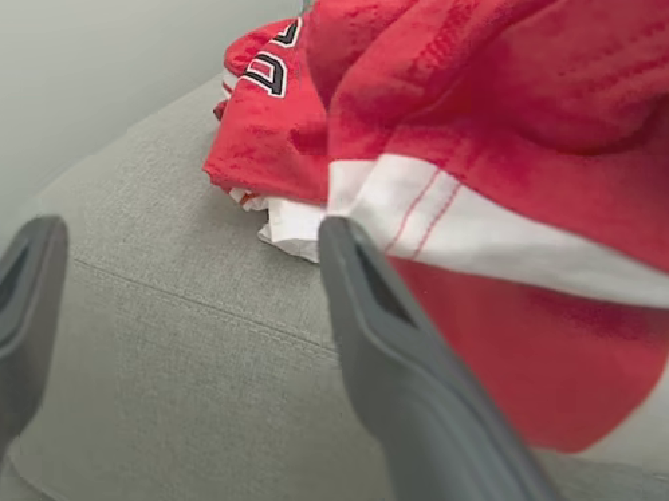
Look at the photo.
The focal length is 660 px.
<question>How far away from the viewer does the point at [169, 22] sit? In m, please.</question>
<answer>0.994m or so.</answer>
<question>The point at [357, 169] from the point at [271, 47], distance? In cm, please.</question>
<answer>I get 29.7cm.</answer>
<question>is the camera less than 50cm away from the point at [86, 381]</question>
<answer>yes</answer>
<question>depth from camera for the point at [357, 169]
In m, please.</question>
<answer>Maybe 0.141m.</answer>
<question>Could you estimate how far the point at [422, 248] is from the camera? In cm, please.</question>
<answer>Depth: 13.3cm.</answer>
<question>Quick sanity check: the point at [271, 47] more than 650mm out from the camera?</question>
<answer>no</answer>
